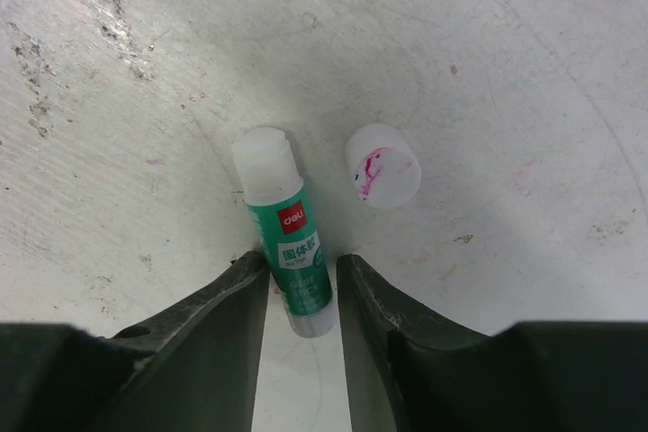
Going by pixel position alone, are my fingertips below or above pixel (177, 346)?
Above
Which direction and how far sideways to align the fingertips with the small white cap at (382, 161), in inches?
Right 0.9 inches
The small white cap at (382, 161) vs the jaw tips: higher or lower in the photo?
Higher
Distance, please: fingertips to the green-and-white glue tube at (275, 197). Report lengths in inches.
1.4 inches
